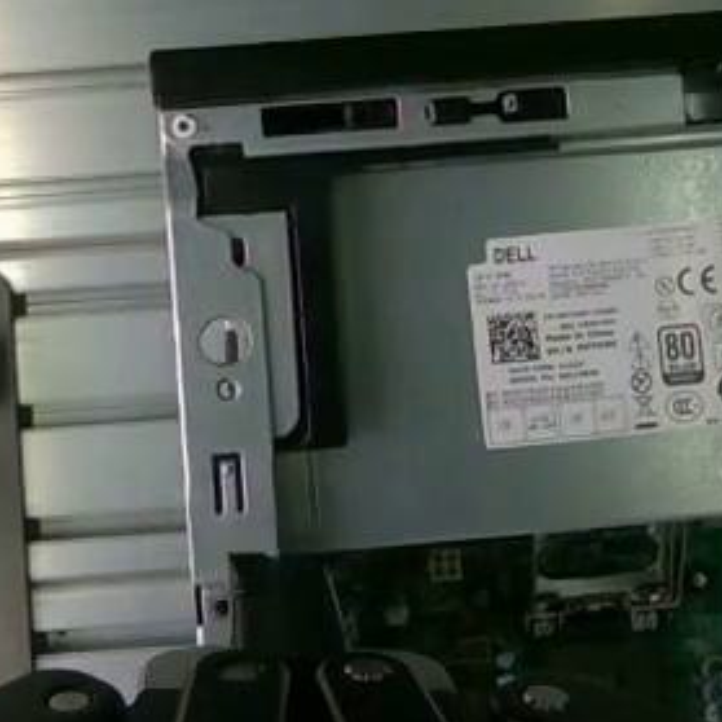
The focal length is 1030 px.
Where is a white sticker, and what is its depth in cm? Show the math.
Location: (617, 332)
Opposite edges: (653, 230), (671, 428)
Size in pixels = sqrt((671 - 653)^2 + (428 - 230)^2) = 199 px
Real size ≈ 4.1 cm
Depth = focal length * real size / size in pixels = 1030 * 4.1 / 199 = 21.2 cm
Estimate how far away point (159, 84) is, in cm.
19.8
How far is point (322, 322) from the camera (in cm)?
19.7
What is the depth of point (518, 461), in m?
0.207
